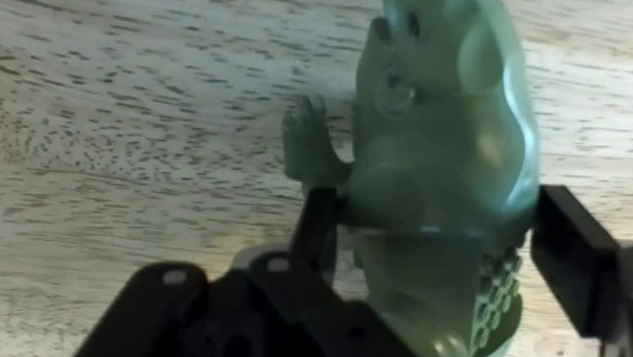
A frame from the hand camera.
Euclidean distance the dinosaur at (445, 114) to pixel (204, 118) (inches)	3.2
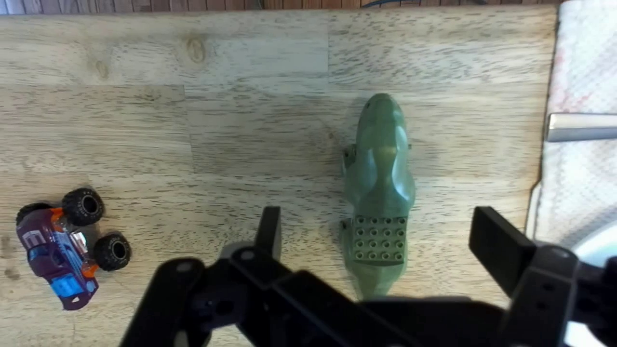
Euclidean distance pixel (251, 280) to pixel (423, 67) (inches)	7.2
